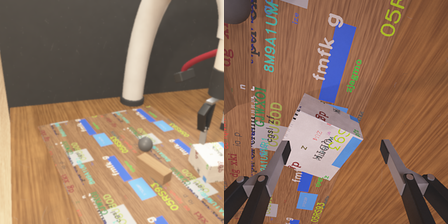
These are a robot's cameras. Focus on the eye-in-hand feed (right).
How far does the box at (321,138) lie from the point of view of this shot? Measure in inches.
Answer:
6.8 inches
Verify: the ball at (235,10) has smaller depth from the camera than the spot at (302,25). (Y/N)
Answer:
Y
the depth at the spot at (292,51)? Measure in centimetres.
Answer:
17.2 centimetres
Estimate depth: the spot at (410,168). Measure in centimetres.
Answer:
27.8 centimetres
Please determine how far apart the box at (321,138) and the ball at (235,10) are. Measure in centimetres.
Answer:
14.6 centimetres
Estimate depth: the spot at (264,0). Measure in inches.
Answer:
5.8 inches
